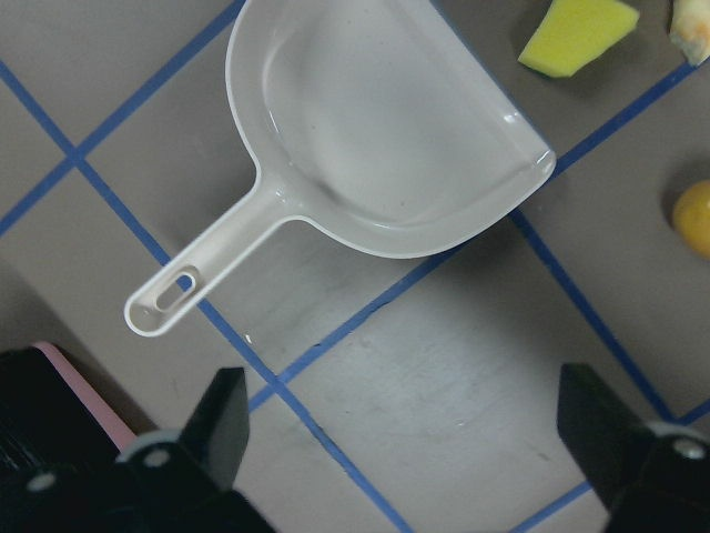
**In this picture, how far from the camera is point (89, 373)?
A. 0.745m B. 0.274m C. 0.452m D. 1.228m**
C. 0.452m

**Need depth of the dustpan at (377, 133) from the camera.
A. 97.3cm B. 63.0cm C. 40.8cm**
C. 40.8cm

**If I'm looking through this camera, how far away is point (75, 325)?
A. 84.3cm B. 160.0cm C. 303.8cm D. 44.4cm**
D. 44.4cm

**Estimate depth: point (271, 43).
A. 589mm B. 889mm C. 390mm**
C. 390mm

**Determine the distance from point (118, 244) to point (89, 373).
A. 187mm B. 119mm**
B. 119mm

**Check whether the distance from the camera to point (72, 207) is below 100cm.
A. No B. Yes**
B. Yes

